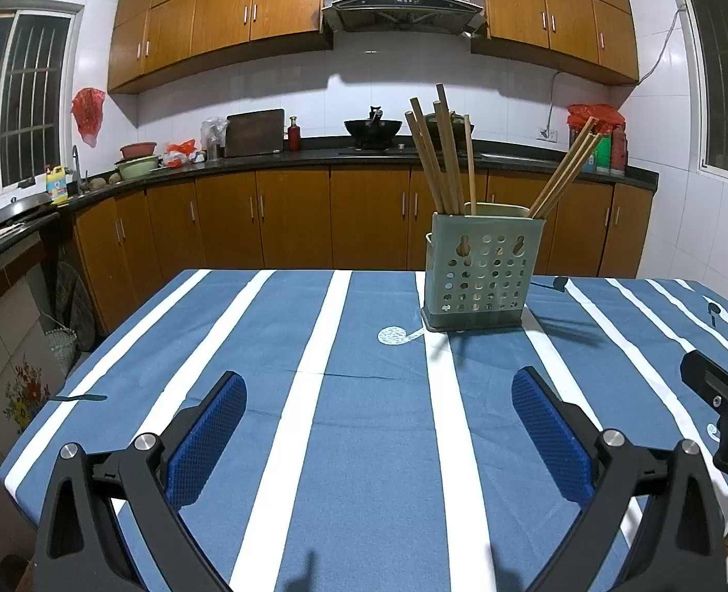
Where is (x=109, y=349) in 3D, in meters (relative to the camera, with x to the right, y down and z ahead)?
(-0.332, 0.073, 0.316)

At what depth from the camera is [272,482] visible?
198mm

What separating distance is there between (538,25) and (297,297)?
1.921m

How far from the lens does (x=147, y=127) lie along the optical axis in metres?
1.796

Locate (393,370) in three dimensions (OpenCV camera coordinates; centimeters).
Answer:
(2.9, 7.4, 31.3)

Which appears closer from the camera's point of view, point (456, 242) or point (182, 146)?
point (456, 242)

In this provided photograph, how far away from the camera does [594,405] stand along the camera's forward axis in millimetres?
239

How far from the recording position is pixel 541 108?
5.259 feet

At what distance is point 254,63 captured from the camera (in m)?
1.607

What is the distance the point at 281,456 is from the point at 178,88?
2.531 m

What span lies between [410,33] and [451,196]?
1.939m

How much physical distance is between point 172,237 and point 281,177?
2.534 feet

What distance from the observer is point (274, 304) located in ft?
1.410

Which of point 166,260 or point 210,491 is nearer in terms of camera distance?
point 210,491

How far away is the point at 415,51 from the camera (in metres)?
1.534

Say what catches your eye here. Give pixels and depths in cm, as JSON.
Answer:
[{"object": "pale green perforated utensil holder", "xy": [477, 275], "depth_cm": 34.1}, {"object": "wok", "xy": [373, 130], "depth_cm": 144.6}]

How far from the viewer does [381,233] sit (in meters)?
1.524

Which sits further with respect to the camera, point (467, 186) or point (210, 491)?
point (467, 186)
